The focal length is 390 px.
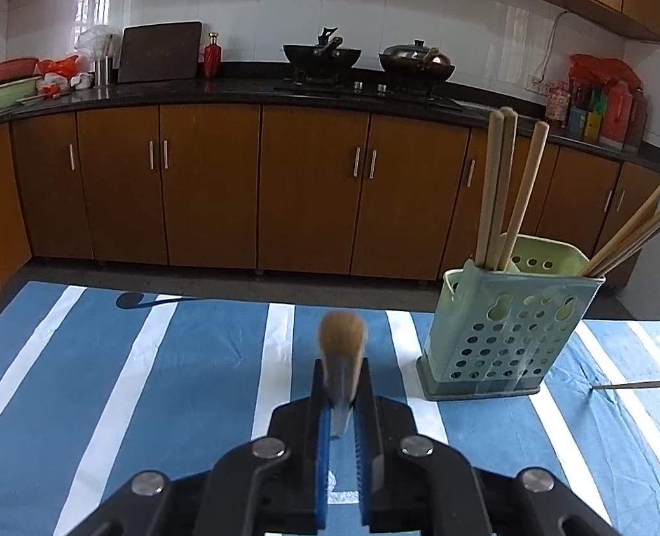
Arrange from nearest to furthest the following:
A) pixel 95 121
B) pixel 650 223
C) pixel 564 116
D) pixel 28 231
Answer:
pixel 650 223 < pixel 95 121 < pixel 28 231 < pixel 564 116

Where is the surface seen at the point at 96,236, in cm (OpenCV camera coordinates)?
(-100.9, -13.9, 147.0)

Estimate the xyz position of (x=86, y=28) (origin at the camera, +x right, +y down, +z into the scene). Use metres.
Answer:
(-1.297, -1.268, 1.477)

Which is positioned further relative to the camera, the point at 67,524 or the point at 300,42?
the point at 300,42

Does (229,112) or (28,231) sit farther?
(28,231)

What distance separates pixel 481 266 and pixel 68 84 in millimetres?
2118

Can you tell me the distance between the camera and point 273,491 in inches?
2.69

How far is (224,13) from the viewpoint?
60.28 inches

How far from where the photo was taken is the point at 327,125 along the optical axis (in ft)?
4.263

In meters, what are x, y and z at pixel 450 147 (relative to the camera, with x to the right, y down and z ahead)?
(0.442, -0.448, 1.349)

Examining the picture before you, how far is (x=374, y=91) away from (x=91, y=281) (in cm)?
142.0

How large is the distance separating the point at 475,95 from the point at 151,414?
1.991m

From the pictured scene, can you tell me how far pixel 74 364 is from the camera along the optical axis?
0.312 meters

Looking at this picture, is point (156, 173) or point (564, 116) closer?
point (156, 173)

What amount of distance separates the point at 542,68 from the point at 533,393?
2.009 m

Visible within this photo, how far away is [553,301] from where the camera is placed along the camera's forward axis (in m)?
0.278

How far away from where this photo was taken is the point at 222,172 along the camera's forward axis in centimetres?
136.9

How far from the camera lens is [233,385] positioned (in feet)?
1.070

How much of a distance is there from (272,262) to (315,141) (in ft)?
1.711

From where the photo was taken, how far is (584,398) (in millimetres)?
337

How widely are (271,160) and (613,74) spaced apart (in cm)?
179.2

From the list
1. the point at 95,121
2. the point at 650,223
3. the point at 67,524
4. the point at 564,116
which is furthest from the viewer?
the point at 564,116

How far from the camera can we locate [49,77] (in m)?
1.425
